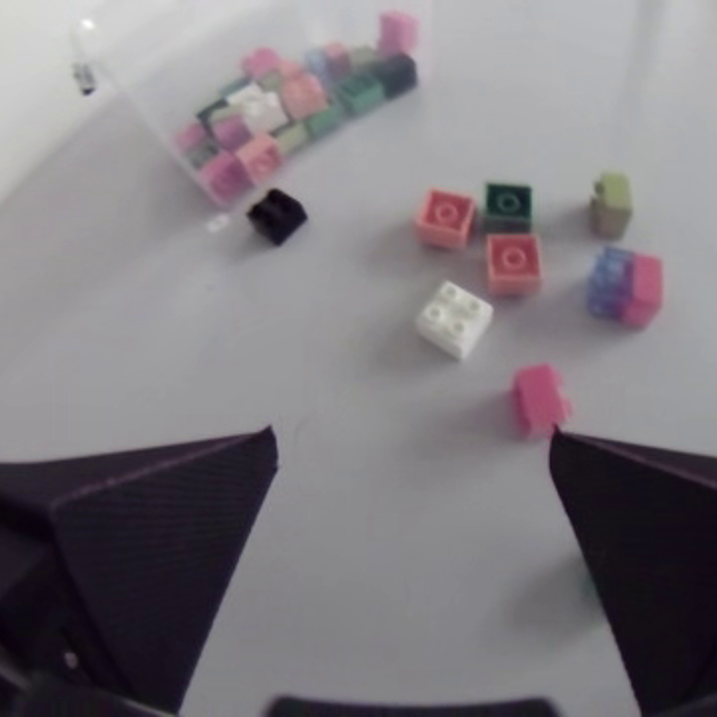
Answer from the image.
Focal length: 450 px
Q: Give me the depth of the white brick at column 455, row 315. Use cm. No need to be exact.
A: 25 centimetres.
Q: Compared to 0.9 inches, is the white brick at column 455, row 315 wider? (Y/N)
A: Y.
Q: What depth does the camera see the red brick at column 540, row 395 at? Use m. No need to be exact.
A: 0.21 metres.
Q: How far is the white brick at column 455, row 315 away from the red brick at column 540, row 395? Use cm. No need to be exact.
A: 7 centimetres.
